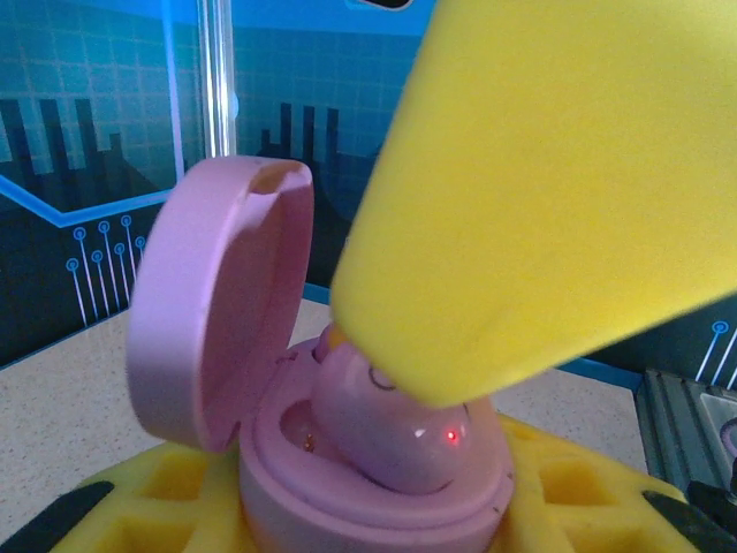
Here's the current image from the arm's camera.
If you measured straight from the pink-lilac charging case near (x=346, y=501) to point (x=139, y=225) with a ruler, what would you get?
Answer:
The distance is about 74 cm.
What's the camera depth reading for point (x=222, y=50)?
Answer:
Its depth is about 71 cm.
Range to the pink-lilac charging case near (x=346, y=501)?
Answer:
Depth: 5 cm.
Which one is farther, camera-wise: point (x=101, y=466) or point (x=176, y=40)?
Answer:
The farther one is point (x=176, y=40).
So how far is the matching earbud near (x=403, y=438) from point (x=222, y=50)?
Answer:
80 cm or so.
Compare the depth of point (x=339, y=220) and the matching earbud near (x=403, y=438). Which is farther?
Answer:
My answer is point (x=339, y=220).
